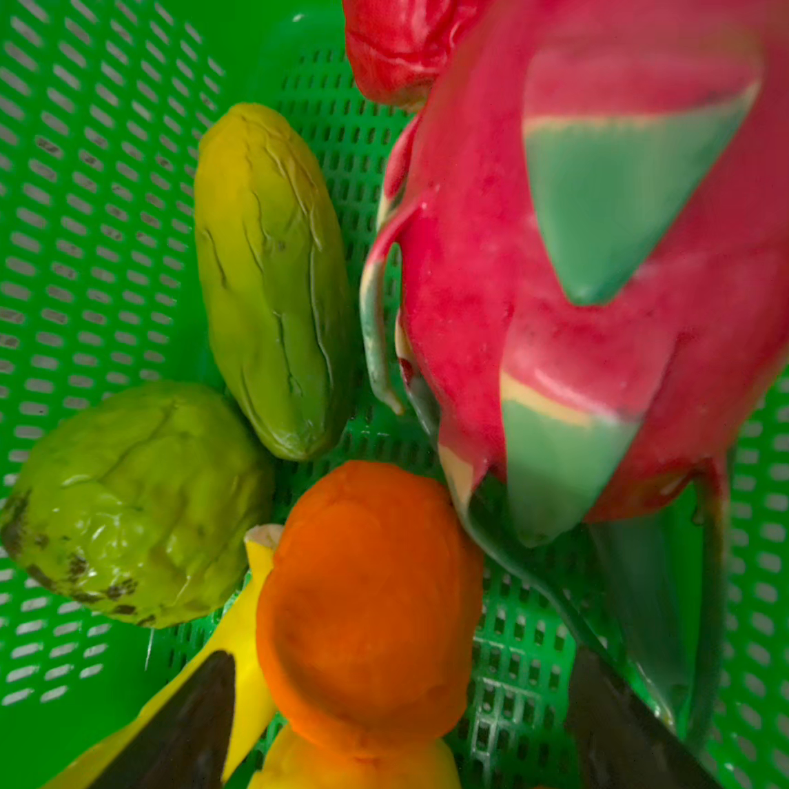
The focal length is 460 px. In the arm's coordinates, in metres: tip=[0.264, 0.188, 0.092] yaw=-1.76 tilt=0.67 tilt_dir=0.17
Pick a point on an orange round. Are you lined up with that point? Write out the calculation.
Orange round: at (366, 608)
Spot straight below the gripper: (409, 656)
Error right in the image: about -0.009 m
Error up in the image: about 0.010 m
Image right, in the arm's axes = (cos(yaw), sin(yaw)) = (cos(-1.76), sin(-1.76)) = (-0.188, -0.982)
Image up, in the arm's axes = (-sin(yaw), cos(yaw)) = (0.982, -0.188)
Move = error right * image right + error up * image up = -0.009 * (-0.188, -0.982) + 0.010 * (0.982, -0.188) = (0.012, 0.007) m
Target = tip + move = (0.264, 0.188) + (0.012, 0.007) = (0.276, 0.195) m
Length of the move = sqrt(0.012^2 + 0.007^2) = 0.014 m
Lined up (within 0.02 m)? 0.014 < 0.02, so yes
